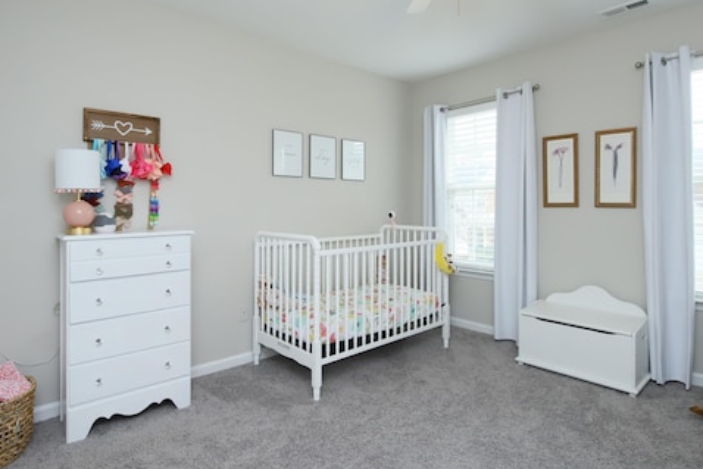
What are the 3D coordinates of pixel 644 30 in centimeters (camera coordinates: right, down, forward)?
(195, -136, 272)

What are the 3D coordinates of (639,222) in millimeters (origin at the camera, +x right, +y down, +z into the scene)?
(1946, -87, 2849)

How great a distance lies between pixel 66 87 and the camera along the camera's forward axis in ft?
7.12

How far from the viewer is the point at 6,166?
2.03 m

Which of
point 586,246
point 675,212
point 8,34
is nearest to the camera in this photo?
point 8,34

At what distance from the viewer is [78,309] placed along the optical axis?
1.98m

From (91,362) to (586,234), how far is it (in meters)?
3.25

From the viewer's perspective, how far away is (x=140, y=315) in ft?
7.12

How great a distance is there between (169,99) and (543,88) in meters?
2.76

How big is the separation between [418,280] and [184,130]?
2.28 metres

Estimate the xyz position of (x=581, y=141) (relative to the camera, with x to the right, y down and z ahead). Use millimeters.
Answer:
(1709, -695, 3078)

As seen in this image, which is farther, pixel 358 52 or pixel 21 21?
pixel 358 52

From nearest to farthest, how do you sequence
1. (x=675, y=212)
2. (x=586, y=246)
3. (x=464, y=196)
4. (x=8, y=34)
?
(x=8, y=34) → (x=675, y=212) → (x=586, y=246) → (x=464, y=196)

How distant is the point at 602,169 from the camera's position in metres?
2.98

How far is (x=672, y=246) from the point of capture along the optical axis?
2.65m

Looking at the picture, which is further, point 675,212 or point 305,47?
point 305,47

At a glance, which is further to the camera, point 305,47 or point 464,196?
point 464,196

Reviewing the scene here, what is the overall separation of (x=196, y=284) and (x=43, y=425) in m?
1.03

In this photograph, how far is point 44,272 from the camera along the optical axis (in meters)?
2.17

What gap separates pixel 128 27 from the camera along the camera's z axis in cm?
236

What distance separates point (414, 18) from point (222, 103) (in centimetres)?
140

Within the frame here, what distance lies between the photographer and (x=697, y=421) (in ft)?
7.43

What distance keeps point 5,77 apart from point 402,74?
2.98 metres
